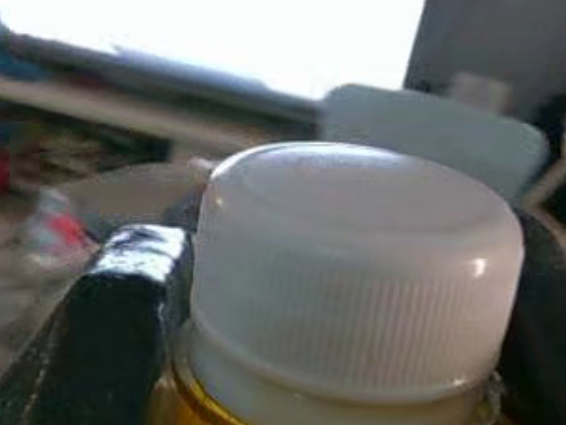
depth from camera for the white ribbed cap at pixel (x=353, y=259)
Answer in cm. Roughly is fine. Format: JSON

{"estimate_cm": 6}

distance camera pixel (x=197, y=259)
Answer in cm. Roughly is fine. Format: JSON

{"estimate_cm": 7}

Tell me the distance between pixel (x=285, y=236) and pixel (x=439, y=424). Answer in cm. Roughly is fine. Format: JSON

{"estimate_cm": 2}

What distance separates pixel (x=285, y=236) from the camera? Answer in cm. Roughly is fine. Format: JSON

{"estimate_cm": 6}

